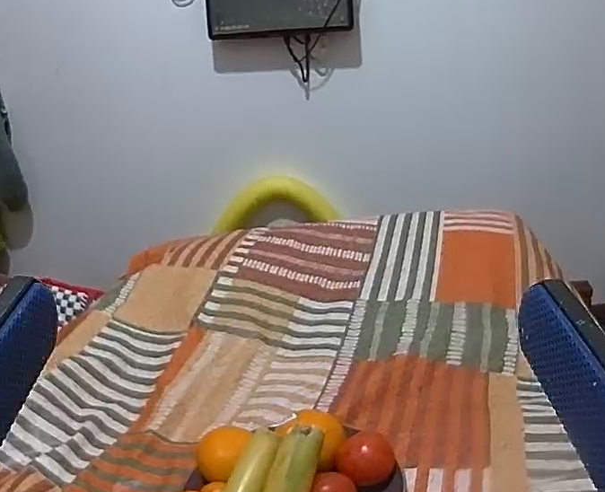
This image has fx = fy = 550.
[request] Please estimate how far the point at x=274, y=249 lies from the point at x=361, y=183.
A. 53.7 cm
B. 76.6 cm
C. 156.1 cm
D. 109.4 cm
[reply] B.
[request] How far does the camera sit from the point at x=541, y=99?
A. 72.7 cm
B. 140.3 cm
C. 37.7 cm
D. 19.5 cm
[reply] B.
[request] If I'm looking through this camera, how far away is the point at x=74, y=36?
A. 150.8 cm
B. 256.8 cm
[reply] A.
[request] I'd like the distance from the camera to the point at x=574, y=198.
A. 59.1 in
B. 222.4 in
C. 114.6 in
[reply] A.
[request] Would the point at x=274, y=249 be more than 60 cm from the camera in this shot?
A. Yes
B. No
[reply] A.
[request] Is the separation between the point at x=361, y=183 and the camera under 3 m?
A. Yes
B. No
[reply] A.
